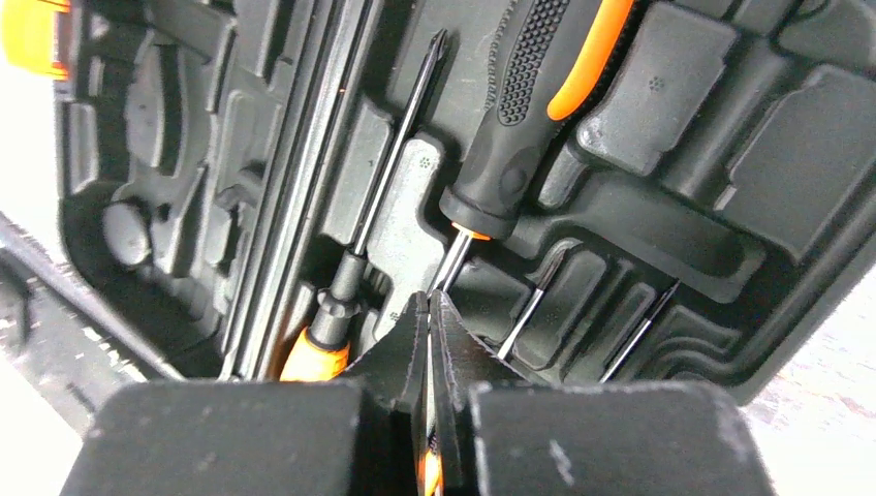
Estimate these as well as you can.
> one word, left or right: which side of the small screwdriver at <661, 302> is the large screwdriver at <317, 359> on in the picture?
Left.
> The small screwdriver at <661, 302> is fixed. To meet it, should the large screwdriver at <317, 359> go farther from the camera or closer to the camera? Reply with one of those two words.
Closer.
